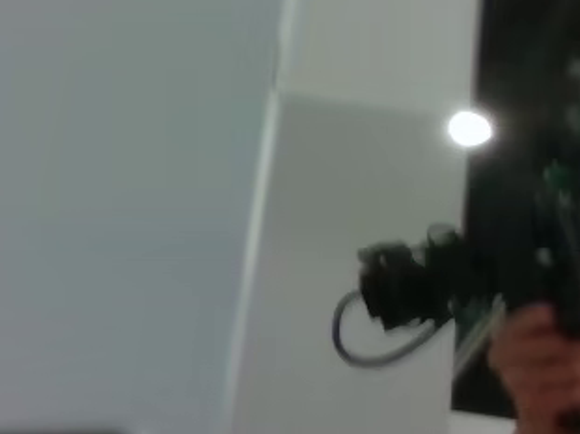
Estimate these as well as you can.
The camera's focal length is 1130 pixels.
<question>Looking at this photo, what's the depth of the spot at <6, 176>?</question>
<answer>That's 836 mm.</answer>
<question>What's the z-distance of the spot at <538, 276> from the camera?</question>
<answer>That's 817 mm.</answer>
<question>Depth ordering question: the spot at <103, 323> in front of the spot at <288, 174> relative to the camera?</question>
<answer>yes</answer>
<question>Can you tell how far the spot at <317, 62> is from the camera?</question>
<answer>Around 1955 mm.</answer>
